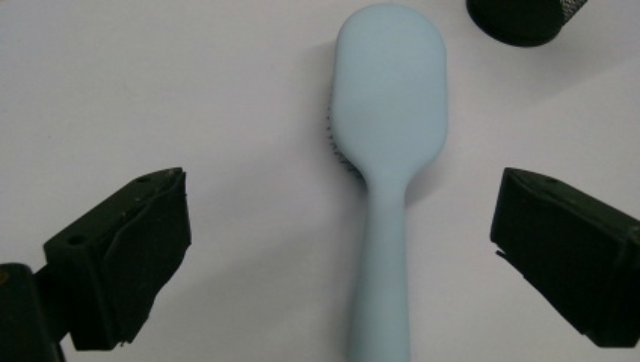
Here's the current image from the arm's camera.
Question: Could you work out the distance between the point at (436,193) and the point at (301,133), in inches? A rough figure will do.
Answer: 4 in

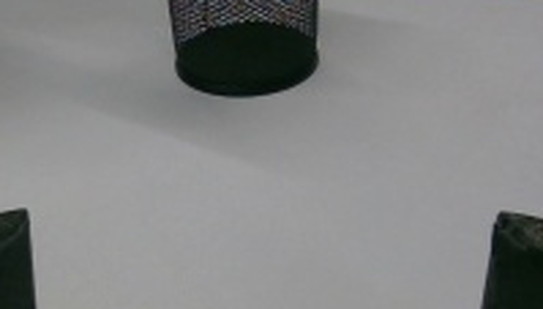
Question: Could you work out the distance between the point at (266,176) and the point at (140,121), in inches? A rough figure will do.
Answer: 3 in

